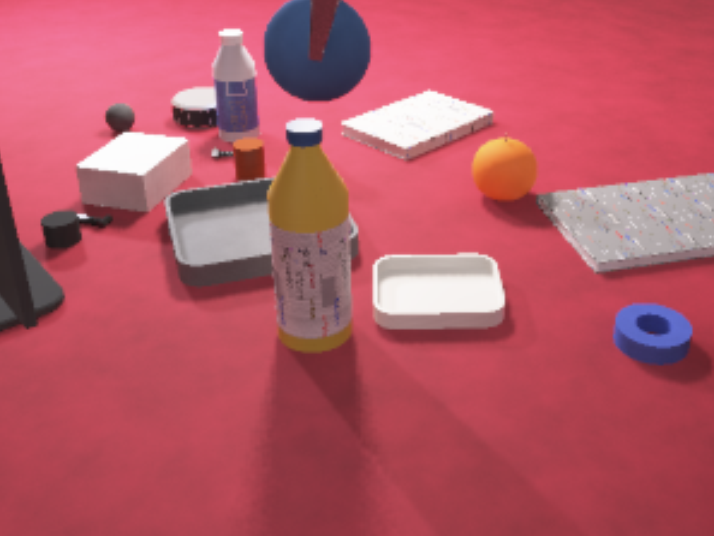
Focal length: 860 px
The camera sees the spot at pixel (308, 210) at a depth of 70.6cm.
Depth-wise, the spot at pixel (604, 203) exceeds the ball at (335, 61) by 48.1cm.
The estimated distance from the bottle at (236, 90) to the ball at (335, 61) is 67.4cm.
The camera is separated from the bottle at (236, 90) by 114.6cm.
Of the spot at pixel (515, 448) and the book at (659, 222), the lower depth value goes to the spot at pixel (515, 448).
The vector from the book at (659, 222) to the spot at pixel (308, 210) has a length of 44.0cm.
